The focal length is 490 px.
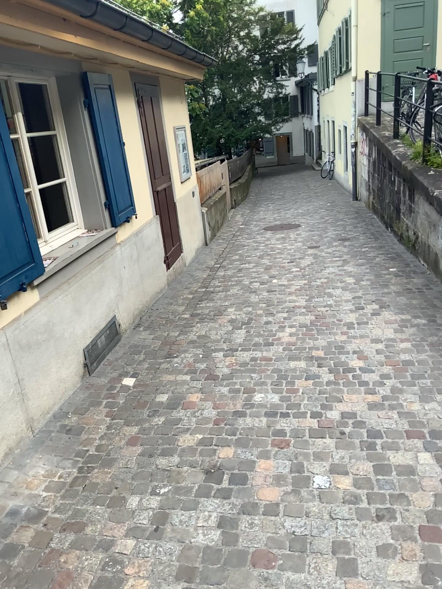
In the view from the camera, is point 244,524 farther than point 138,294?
No

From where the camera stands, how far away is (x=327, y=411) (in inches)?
113

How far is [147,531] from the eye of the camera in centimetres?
211

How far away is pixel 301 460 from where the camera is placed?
8.07 feet

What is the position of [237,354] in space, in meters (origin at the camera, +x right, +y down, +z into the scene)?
(0.13, 0.52, 3.82)

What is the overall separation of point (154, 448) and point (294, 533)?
97 cm

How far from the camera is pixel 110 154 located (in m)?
4.42

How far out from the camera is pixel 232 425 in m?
2.84

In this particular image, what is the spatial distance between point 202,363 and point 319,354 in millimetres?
887

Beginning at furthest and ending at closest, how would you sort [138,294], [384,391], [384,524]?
[138,294]
[384,391]
[384,524]

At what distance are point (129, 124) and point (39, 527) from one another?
152 inches

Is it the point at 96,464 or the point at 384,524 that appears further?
the point at 96,464

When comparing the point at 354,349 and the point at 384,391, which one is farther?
the point at 354,349

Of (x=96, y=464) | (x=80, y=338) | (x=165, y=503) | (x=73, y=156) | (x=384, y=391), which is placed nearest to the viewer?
(x=165, y=503)

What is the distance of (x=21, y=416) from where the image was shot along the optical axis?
2738 mm

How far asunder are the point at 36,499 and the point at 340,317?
287cm

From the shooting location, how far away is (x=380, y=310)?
4367 mm

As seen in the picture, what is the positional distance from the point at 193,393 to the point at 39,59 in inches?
104

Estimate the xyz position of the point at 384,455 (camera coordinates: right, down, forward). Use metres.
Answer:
(0.81, 0.83, 2.42)

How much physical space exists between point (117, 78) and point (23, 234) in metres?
2.46

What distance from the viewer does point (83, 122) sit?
395 centimetres

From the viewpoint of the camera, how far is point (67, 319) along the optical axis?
11.0ft

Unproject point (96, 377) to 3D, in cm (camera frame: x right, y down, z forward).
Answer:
(-91, 66, 363)
